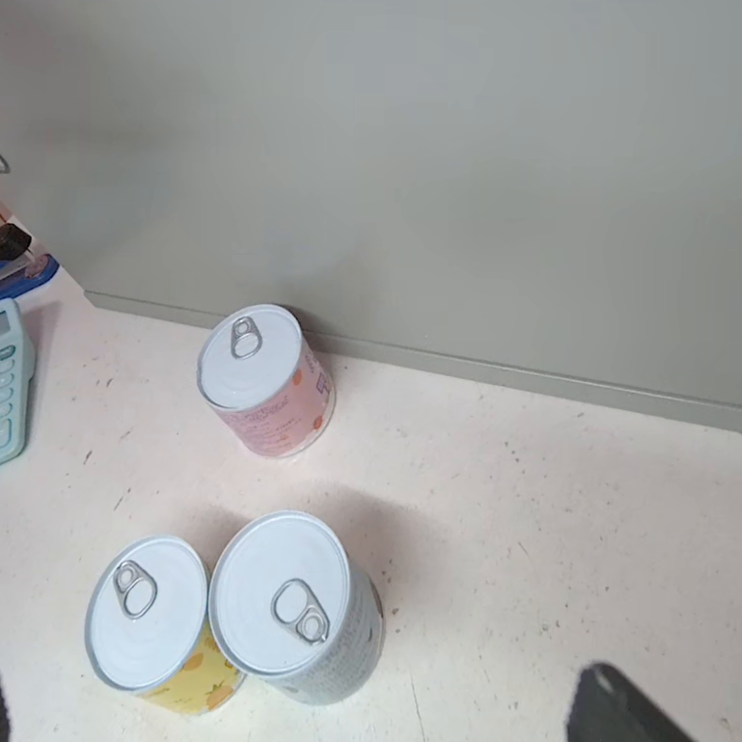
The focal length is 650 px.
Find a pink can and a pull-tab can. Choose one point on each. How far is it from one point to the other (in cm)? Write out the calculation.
Pink can: pixel (262, 379), depth: about 39.6 cm
Pull-tab can: pixel (295, 609), depth: about 30.9 cm
Difference in the image plane: about 9.8 cm
Depth difference = 39.6 - 30.9 = 8.7 cm
Total distance = sqrt(difference in the image plane^2 + depth difference^2) = sqrt(9.8^2 + 8.7^2) = 13.1 cm
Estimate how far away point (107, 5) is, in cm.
28.9
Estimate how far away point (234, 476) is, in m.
0.440
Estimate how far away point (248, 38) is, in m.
0.268
